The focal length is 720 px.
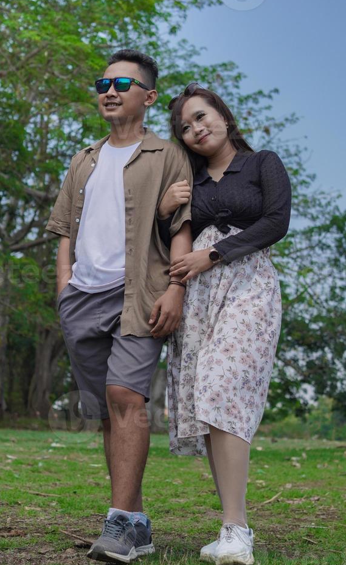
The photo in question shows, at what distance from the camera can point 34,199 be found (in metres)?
17.7

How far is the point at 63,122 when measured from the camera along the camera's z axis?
1705 cm

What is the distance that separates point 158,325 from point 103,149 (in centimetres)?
106

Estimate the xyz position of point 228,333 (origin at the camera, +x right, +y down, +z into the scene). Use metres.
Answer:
(0.25, 0.23, 3.29)

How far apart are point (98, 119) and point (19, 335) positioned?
12.9m

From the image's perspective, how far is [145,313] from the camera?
3.48 meters

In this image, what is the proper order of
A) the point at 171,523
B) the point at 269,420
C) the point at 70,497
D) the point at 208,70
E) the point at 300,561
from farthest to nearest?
the point at 269,420, the point at 208,70, the point at 70,497, the point at 171,523, the point at 300,561

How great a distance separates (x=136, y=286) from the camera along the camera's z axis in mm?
3496

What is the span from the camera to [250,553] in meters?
3.05

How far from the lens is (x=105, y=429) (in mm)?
3741

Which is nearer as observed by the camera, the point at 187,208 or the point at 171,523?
the point at 187,208

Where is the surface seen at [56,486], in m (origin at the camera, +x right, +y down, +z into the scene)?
(-0.97, 1.71, 6.06)

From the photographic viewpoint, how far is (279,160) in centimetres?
357

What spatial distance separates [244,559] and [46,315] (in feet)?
46.9

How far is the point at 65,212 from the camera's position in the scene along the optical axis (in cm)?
388

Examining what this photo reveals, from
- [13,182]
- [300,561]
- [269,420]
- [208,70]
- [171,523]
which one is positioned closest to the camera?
[300,561]

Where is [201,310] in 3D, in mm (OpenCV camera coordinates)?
(139, 135, 3528)

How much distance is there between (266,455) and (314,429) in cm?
1894

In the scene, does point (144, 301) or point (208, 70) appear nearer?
point (144, 301)

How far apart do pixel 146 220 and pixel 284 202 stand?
2.21 ft

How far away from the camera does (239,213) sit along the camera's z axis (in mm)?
3535

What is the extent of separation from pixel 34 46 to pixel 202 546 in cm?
1305

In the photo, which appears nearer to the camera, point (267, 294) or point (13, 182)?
point (267, 294)
